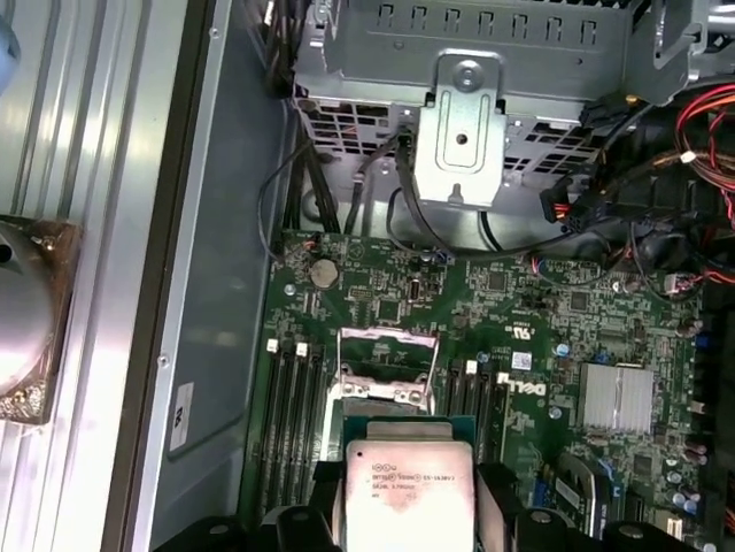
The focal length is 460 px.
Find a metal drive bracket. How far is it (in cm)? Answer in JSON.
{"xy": [461, 143], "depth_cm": 25.2}
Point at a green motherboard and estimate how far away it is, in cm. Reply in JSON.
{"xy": [526, 342], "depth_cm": 31.8}
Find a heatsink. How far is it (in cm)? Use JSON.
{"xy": [616, 393], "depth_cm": 30.1}
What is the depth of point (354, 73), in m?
0.26
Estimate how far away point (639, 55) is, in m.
0.23
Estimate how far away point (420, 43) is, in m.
0.26
